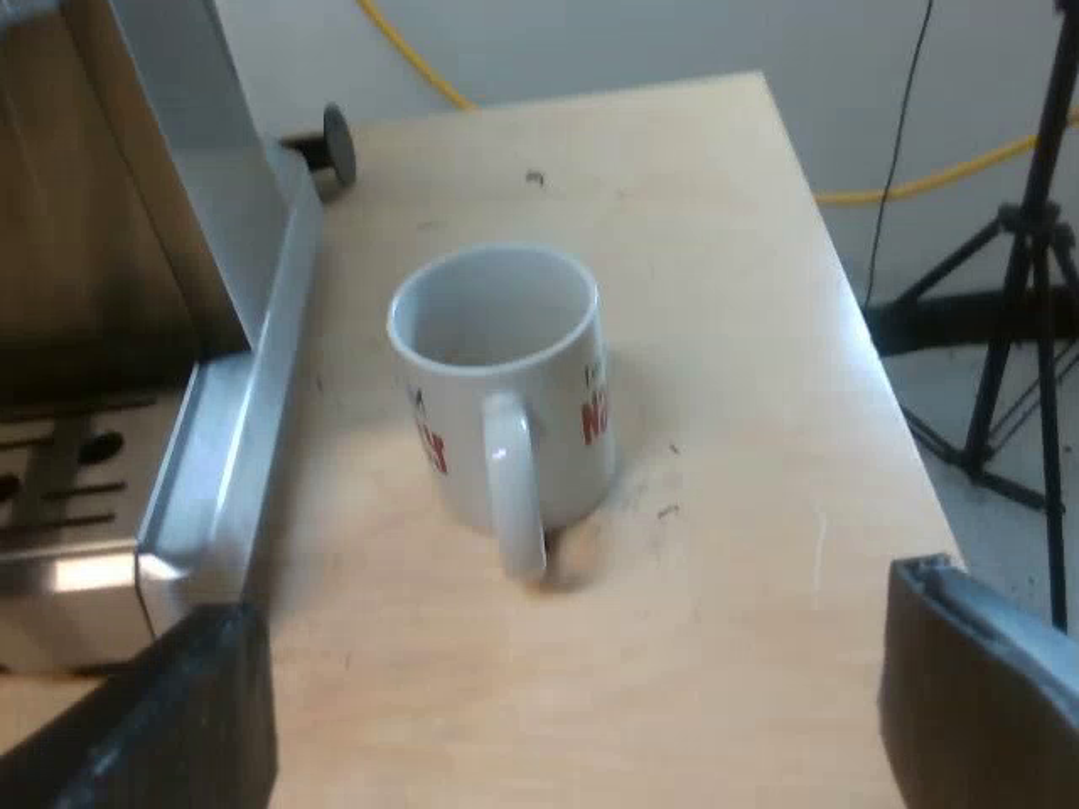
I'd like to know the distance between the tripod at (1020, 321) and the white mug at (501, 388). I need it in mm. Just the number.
1015
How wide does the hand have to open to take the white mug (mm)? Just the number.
75
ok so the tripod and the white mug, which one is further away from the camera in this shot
tripod
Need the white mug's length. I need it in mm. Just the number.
120
